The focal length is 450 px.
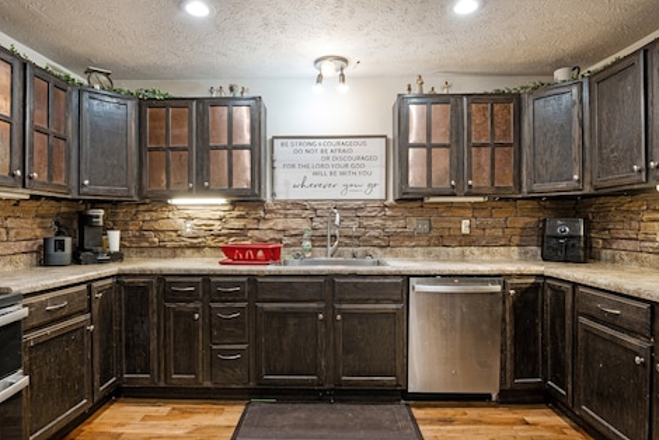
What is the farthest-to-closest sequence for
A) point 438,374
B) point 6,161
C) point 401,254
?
point 401,254, point 438,374, point 6,161

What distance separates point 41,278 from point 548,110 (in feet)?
11.5

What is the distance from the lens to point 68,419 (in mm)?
2480

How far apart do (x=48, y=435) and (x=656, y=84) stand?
12.3 ft

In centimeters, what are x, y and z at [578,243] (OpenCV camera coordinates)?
(184, 17, 335)

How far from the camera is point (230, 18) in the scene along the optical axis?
2713 mm

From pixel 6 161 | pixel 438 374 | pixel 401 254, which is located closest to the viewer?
pixel 6 161

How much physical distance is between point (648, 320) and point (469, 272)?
3.54 ft

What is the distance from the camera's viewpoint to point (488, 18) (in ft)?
9.05

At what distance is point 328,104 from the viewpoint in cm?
381

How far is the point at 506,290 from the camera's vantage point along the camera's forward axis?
10.1 feet

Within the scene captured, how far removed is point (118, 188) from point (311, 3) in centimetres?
195

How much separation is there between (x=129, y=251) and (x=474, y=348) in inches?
112

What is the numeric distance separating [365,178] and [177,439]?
2362 mm

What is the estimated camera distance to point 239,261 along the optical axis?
11.1 feet

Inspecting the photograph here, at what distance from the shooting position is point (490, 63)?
11.5ft

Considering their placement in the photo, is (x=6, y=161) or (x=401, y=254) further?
(x=401, y=254)

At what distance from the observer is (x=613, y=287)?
2397mm

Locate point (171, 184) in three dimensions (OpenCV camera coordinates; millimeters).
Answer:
(-1233, -276, 3458)

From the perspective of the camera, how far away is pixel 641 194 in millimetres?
3099

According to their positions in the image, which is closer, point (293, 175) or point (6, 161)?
point (6, 161)

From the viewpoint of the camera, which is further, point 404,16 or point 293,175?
point 293,175

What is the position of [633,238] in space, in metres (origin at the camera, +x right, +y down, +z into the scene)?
(2.11, 0.14, 3.16)
